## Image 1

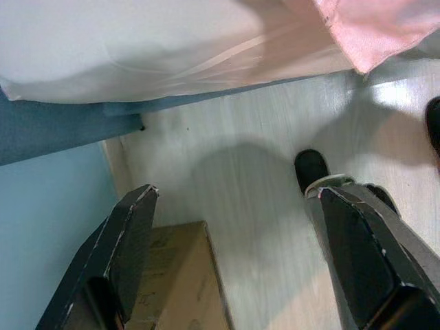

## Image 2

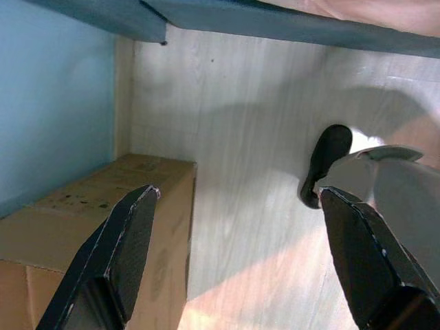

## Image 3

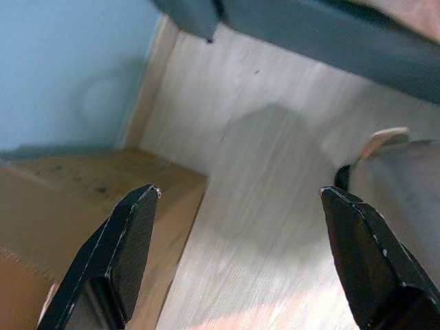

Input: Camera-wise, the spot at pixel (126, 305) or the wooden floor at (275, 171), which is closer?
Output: spot at pixel (126, 305)
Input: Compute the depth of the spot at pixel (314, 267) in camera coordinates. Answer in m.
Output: 0.597
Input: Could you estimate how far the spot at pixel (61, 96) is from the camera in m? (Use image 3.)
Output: 0.404
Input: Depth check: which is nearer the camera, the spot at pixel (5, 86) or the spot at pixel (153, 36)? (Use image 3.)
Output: spot at pixel (5, 86)
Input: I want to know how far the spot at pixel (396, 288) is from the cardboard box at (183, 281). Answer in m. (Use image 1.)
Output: 0.535
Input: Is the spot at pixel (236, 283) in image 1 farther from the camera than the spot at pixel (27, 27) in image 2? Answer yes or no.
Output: Yes.
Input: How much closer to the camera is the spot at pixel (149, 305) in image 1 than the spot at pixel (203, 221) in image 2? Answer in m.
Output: 0.277
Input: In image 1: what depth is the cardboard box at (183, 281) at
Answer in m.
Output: 0.546
